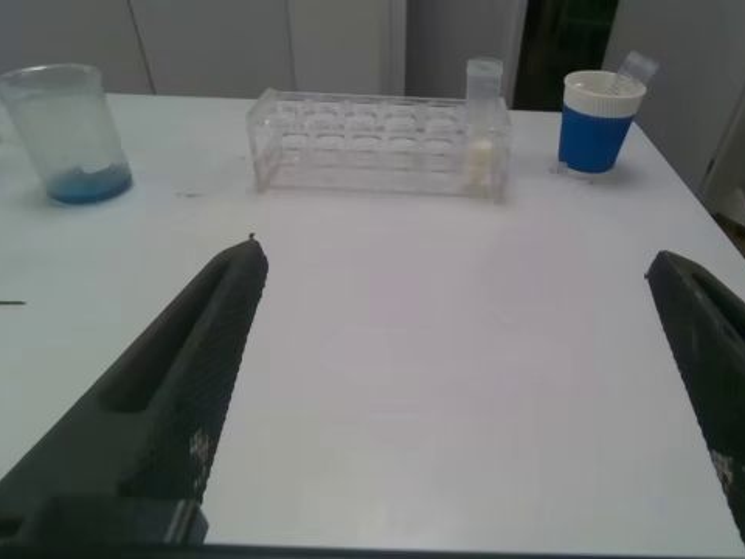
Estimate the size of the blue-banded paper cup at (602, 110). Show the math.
Physical size ≈ 10.2 cm
Edge pixels: (596, 172), (606, 72)
Apparent size = √((606 − 596)² + (172 − 72)²) = 100 px
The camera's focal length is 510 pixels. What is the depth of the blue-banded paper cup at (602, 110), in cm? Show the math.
Distance from the camera = focal length × physical size / apparent size = 510 × 10.2 / 100 = 52.0 cm
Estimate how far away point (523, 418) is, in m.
0.296
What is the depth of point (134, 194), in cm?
47.5
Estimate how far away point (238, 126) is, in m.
0.601
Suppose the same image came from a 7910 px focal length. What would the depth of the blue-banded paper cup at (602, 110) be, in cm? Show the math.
Distance from the camera = focal length × physical size / apparent size = 7910 × 10.2 / 100 = 806.8 cm
